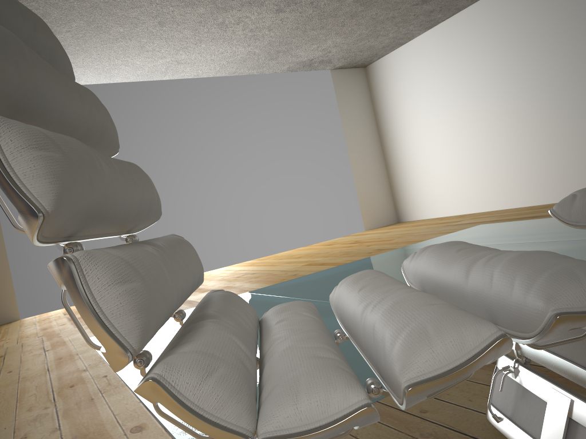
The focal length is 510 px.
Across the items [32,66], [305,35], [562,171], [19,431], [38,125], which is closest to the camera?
[32,66]

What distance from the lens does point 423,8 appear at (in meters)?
5.73

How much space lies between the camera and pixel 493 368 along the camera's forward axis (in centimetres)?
133

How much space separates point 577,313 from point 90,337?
10.5 ft

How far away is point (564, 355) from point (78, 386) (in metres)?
1.88

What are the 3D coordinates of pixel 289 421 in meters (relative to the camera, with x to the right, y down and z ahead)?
(0.00, 0.22, 0.50)

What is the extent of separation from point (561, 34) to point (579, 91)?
2.02 ft

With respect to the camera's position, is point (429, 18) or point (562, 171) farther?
point (429, 18)

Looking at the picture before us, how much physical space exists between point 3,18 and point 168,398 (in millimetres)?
602

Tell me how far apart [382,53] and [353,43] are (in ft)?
3.02

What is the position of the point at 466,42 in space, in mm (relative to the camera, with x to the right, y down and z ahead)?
(2095, -1966, 6138)

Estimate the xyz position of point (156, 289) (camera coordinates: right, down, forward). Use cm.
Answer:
(-15, 10, 57)

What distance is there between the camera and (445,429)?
3.47 ft

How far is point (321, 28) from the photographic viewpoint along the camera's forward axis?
5.69 m

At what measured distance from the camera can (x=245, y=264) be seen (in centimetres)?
608

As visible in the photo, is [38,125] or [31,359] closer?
[38,125]

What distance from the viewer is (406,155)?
24.2ft

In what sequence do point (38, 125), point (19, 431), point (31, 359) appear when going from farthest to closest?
point (31, 359) > point (19, 431) > point (38, 125)

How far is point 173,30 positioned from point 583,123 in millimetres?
4158

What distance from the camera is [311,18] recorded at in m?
5.32

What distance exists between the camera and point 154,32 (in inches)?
190

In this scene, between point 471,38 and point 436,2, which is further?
point 471,38

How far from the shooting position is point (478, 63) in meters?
6.04
